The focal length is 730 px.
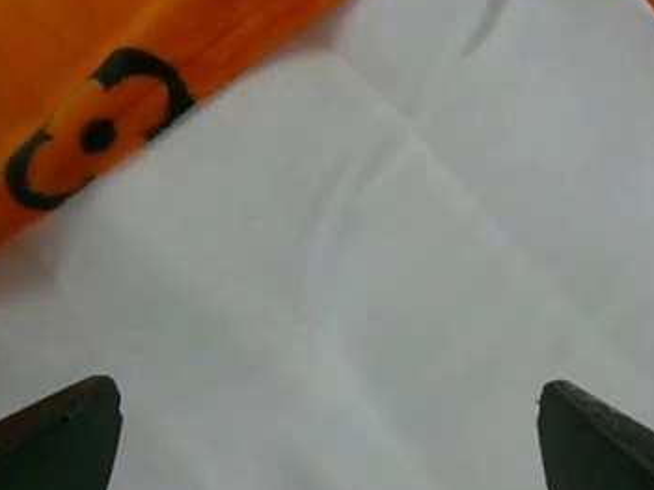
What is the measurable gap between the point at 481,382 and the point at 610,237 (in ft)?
0.198

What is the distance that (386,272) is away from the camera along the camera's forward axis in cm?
23.2

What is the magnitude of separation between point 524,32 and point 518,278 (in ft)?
0.271

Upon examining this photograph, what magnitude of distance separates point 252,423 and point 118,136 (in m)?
0.104

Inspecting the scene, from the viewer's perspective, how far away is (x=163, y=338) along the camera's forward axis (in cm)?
23.8

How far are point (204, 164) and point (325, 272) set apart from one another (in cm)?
5.5

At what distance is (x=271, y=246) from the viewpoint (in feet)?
0.784

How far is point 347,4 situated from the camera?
25.7 cm

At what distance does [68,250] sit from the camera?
248 millimetres

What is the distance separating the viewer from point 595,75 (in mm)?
238

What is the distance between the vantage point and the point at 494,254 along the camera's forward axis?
227 mm

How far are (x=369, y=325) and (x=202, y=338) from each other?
0.054 metres

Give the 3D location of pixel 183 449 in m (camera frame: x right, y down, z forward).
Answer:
(-0.046, 0.065, 0.230)

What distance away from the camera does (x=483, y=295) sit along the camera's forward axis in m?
0.224

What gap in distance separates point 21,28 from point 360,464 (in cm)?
18.8

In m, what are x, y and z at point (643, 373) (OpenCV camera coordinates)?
(0.094, 0.038, 0.211)

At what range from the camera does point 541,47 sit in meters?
0.242

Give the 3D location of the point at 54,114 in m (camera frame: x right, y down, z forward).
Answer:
(-0.089, -0.042, 0.246)
